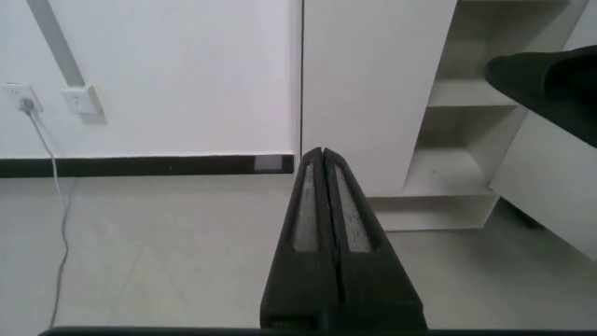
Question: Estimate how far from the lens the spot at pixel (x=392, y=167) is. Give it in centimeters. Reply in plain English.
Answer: The estimated depth of the spot at pixel (x=392, y=167) from the camera is 59.7 cm.

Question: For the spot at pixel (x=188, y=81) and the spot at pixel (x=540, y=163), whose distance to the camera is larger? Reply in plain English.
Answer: Measured from the camera, the farther of the spot at pixel (x=188, y=81) and the spot at pixel (x=540, y=163) is the spot at pixel (x=188, y=81).

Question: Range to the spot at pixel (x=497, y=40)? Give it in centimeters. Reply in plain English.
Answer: From the viewpoint of this photo, the spot at pixel (x=497, y=40) is 63.3 cm away.

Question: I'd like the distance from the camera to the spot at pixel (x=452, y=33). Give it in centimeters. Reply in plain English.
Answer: The distance from the camera to the spot at pixel (x=452, y=33) is 66.3 cm.

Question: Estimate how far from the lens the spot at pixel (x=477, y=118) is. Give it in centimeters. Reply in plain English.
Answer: As far as I can tell, the spot at pixel (x=477, y=118) is 70.8 cm from the camera.

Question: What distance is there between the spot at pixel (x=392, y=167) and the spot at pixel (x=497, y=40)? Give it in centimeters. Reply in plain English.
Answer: In the real scene, the spot at pixel (x=392, y=167) and the spot at pixel (x=497, y=40) are separated by 36.0 cm, point to point.

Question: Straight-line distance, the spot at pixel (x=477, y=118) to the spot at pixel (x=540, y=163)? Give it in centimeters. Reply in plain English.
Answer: A string stretched from the spot at pixel (x=477, y=118) to the spot at pixel (x=540, y=163) would measure 20.2 cm.

